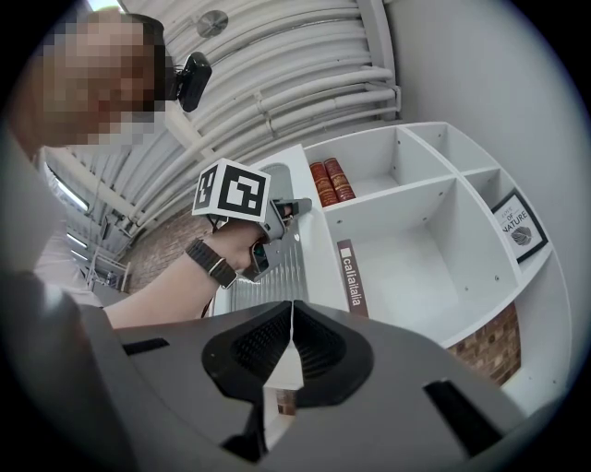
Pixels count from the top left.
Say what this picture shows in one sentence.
A wide-angle view from a gripper shows a white shelving unit holding a few books and a framed print, with a person on the left reaching out an arm.
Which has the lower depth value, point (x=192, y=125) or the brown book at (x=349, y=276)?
the brown book at (x=349, y=276)
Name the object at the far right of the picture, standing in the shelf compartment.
A dark-framed print
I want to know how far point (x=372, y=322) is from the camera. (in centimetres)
6.8 cm
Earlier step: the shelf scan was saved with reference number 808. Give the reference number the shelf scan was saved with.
The shelf scan was saved with reference number 808.
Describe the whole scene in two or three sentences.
A white shelving unit with several compartments stands against a pale wall, holding a few books and a framed print. On the left, a person with a blurred face and a dark wristwatch holds a device with a black-and-white marker cube on it. White pipes run across the ceiling, and the dark jaws of a gripper fill the bottom of the view.
